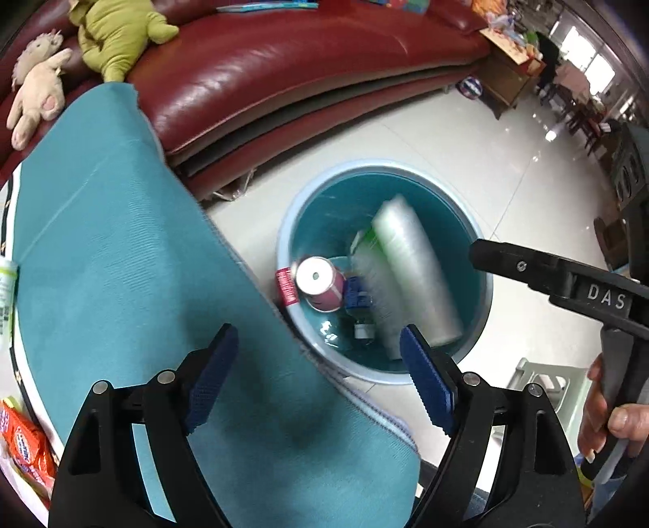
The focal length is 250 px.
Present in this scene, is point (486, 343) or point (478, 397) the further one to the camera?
point (486, 343)

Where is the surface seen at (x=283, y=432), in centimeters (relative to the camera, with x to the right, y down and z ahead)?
(-1.9, 9.2, 11.4)

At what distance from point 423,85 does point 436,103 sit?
1.197ft

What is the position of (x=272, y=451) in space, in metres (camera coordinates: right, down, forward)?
(-0.025, 0.104, 0.108)

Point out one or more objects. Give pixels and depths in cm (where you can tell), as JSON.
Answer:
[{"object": "bin", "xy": [365, 167], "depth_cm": 25.4}, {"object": "orange snack wrapper", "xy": [24, 439]}, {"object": "red sofa", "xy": [284, 69], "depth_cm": 37.6}, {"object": "green carton", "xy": [365, 240]}, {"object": "teal cloth", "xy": [122, 264], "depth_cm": 12.7}, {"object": "blue-labelled bottle", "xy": [357, 301]}]

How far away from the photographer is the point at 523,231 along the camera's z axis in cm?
82.6

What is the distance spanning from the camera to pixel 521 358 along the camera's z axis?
64.6 centimetres

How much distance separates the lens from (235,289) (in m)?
0.15

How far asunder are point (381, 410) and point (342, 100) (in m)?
0.70

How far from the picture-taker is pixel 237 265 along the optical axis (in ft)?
0.58

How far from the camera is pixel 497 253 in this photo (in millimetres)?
112

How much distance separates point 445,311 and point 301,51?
537 mm

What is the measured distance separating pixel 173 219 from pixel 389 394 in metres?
0.65

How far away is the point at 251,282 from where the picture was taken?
175 millimetres

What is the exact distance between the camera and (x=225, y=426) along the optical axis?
0.11 m

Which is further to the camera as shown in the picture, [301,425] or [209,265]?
[209,265]

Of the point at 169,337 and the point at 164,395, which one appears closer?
the point at 164,395

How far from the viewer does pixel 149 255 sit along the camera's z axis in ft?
0.42
